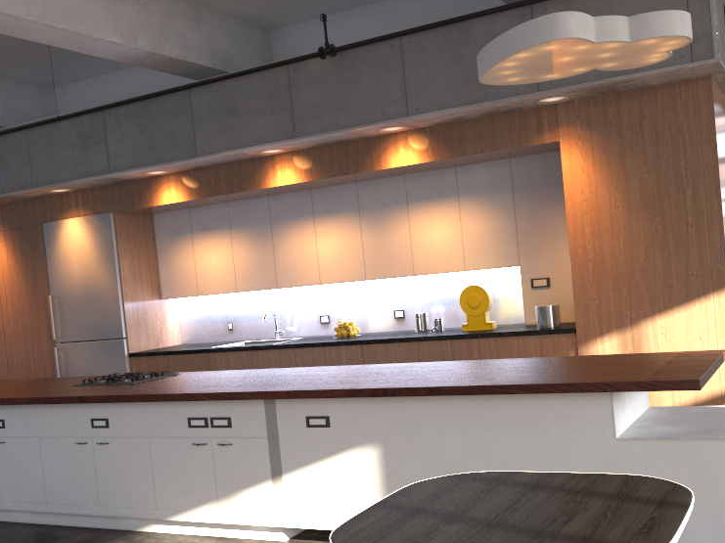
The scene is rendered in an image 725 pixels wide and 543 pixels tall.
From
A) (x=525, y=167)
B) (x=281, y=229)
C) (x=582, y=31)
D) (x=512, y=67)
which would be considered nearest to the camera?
(x=582, y=31)

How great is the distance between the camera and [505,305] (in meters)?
7.51

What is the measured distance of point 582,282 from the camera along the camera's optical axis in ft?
21.0

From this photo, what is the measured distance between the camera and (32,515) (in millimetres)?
6339

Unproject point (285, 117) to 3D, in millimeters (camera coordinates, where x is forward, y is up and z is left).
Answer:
(6999, 1227, 620)

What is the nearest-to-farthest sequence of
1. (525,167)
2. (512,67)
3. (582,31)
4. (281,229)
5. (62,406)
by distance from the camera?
(582,31) → (512,67) → (62,406) → (525,167) → (281,229)

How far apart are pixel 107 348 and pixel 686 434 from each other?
6.07 m

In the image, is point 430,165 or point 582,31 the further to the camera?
point 430,165

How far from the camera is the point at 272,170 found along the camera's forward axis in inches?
302

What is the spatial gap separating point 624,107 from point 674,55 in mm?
675

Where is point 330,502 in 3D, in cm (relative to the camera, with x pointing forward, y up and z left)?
(504, -136, 19)

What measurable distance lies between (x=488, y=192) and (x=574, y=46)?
9.28 ft

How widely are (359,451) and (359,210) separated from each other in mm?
3355

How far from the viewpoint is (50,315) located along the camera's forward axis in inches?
352

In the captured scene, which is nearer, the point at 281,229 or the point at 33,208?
the point at 281,229

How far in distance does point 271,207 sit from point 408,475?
4122 mm

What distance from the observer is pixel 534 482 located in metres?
2.44

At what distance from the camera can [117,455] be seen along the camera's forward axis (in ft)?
19.1

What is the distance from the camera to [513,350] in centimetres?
668

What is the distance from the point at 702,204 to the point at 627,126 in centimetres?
76

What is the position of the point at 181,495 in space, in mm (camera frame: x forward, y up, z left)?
(5575, -1453, 1172)

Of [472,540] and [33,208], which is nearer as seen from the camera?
[472,540]

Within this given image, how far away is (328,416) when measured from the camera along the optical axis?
502cm
